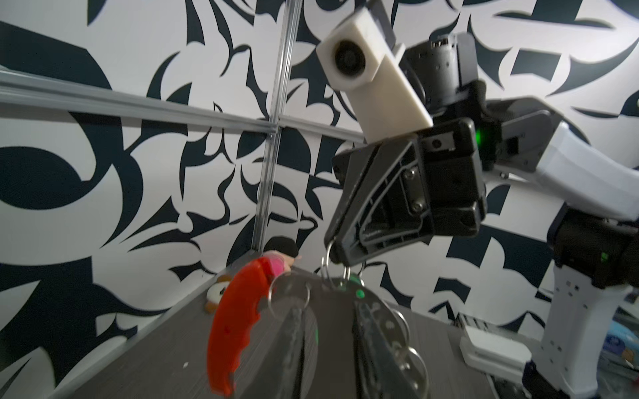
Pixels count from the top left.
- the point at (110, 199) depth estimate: 366 mm.
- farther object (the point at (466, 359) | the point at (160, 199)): The point at (466, 359).
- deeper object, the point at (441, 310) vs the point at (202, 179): The point at (441, 310).
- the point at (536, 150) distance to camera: 218 mm.
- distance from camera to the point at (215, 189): 596 mm.
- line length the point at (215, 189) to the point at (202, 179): 57 mm.
